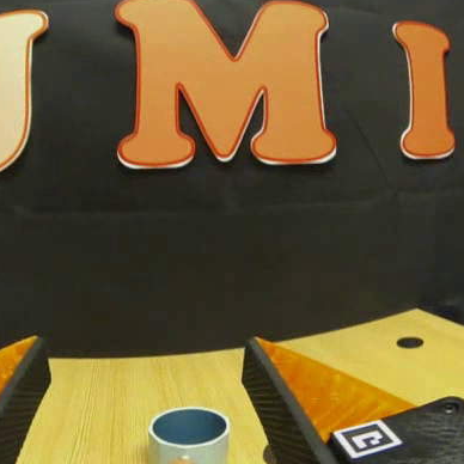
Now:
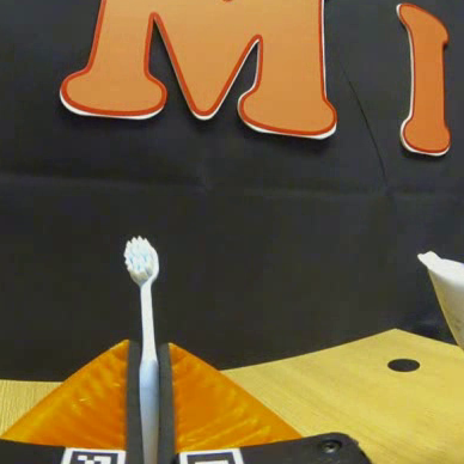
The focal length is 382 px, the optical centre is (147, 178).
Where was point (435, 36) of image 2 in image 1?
[435, 46]
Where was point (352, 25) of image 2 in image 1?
[348, 56]
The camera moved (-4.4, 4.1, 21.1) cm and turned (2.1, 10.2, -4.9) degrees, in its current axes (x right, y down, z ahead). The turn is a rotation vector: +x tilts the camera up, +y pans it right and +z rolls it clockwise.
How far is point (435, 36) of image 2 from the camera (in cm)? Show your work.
Match in image 1: (435, 46)
Lens distortion: too large to triangulate
Estimated depth ~ 56.8 cm
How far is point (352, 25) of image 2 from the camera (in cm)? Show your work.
Match in image 1: (348, 56)
Lens distortion: too large to triangulate
Estimated depth ~ 51.0 cm
